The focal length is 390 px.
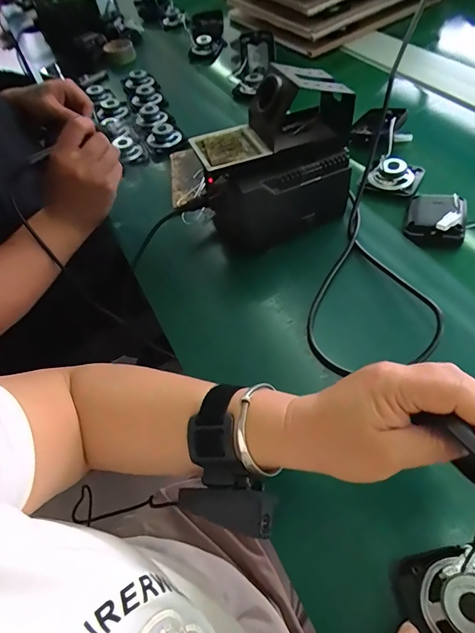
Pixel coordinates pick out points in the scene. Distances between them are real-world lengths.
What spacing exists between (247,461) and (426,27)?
0.993 meters

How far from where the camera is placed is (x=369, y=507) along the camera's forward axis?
0.994ft

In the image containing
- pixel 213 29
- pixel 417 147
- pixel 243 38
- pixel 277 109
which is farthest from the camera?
pixel 213 29

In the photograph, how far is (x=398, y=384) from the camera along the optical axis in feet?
0.690

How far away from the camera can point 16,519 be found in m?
0.216

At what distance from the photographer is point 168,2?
937 mm

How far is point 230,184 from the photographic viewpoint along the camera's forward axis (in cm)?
40.7

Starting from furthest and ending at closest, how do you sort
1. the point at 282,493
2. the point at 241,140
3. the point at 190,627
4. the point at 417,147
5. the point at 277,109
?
the point at 417,147
the point at 241,140
the point at 277,109
the point at 282,493
the point at 190,627

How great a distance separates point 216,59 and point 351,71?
0.994 feet

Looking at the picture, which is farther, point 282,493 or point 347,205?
point 347,205

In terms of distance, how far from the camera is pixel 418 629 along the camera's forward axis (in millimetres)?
243

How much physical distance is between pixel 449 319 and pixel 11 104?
0.910 m

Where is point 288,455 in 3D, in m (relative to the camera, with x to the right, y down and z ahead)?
(0.033, 0.089, 0.249)

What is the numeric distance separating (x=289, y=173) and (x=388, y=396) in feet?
0.911

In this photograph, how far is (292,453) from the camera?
0.807ft

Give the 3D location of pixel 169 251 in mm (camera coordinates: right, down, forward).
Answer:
(-88, -83, 500)

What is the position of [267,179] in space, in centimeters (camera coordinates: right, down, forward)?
(3.1, -14.2, 40.3)

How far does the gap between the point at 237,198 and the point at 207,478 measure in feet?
0.910

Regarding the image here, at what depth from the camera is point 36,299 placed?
53.5 cm

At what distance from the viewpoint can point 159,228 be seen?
1.577 feet

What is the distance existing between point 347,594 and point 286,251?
352 millimetres

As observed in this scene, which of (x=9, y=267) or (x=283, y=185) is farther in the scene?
(x=9, y=267)

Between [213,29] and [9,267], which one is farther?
[213,29]
